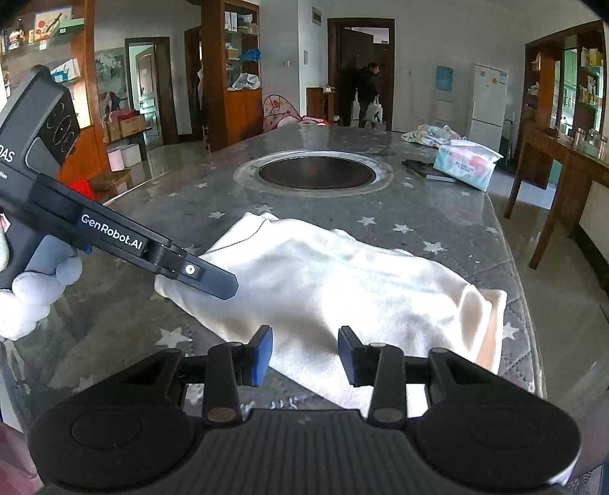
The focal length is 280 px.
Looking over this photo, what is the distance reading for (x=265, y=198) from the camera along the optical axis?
425 millimetres

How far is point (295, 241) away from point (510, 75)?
4.477 m

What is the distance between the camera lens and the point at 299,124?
103.2cm

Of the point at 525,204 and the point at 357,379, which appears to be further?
the point at 525,204

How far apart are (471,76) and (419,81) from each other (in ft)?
2.630

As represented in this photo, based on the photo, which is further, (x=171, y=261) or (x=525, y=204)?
(x=525, y=204)

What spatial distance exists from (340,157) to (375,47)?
430.7 cm

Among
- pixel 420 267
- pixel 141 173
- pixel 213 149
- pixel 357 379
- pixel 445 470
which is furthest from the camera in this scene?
pixel 213 149

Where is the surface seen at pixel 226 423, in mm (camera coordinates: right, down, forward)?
(-17, 35, 53)

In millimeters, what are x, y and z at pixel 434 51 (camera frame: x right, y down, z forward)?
(1862, -3029, 2883)

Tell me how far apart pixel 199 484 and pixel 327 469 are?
22 mm

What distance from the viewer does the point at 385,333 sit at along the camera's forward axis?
181 mm

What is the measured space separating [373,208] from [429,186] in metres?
0.169

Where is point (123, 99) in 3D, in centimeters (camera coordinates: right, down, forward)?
(-285.7, -259.2, 324.4)

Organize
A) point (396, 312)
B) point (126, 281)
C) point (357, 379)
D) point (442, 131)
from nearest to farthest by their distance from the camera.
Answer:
point (357, 379) < point (396, 312) < point (126, 281) < point (442, 131)

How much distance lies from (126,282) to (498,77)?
4.203 metres

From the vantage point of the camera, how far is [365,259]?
250mm

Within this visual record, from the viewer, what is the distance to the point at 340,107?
410.4cm

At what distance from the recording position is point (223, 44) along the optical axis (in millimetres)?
2478

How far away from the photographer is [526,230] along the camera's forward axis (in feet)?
5.667

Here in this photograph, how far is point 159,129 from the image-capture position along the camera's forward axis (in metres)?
3.945

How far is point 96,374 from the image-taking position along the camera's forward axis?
0.551ft
